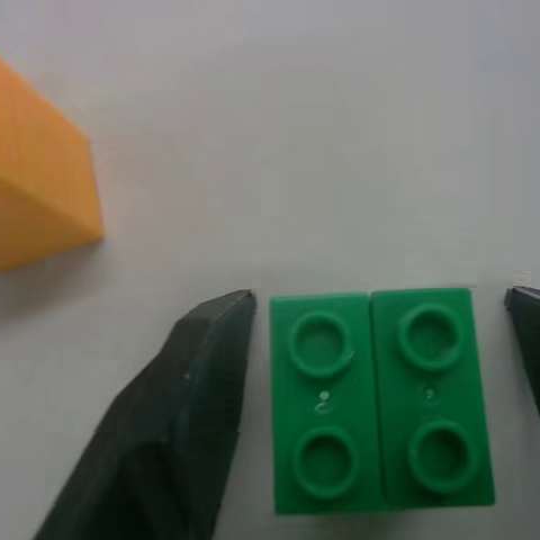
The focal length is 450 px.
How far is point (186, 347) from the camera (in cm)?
7.4
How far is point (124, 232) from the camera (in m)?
0.111
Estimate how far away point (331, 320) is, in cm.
7.9
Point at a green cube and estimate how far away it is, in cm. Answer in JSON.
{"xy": [431, 415], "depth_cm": 7.4}
